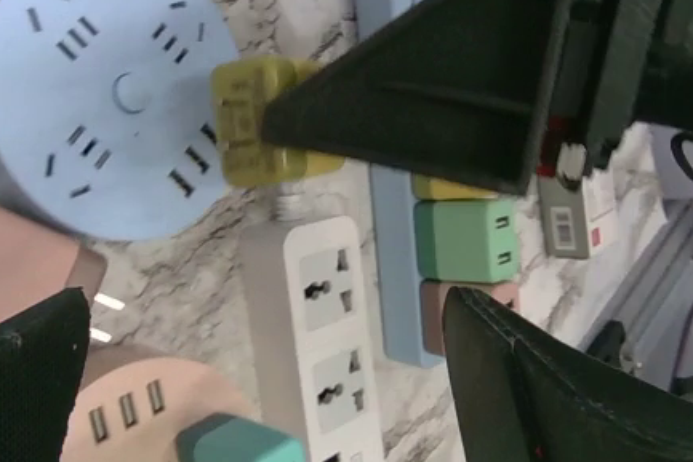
The round blue socket hub would vanish from the frame earliest under a pan in which direction, left or right? Right
If this photo is mirrored horizontally, which side of the yellow plug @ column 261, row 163 will the round blue socket hub be on, left or right? Right
